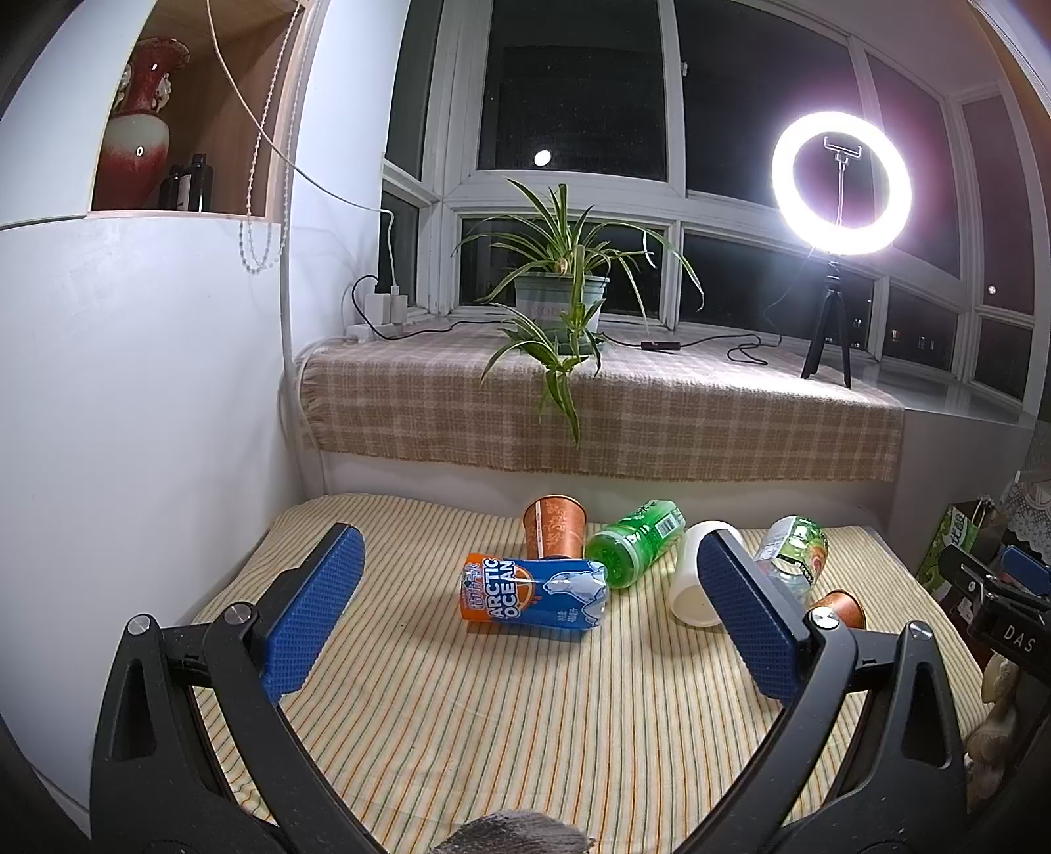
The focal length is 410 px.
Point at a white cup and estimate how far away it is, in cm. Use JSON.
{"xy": [688, 600], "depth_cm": 32.3}
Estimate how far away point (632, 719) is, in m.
0.239
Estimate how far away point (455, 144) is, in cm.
103.4
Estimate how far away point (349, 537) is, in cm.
9.8
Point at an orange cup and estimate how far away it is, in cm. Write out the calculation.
Position in the image: (556, 520)
Endpoints: (523, 527), (584, 527)
Apparent span = 584 - 523 = 61 px
Real span ≈ 6.5 cm
Depth = focal length · real span / apparent span = 410 · 6.5 / 61 = 43.7 cm
